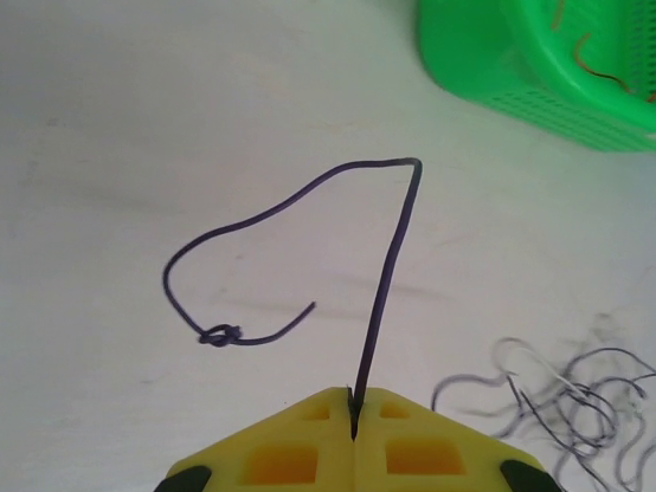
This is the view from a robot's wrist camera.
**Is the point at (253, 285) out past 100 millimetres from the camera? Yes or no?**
Yes.

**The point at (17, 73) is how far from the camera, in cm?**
17.4 centimetres.

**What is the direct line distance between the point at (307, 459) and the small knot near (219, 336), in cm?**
Around 13.9 centimetres, point to point.

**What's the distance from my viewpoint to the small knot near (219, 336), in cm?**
Close to 20.4 centimetres.

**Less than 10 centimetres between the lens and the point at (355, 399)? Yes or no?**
Yes.

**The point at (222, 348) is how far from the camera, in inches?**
About 8.1 inches from the camera.

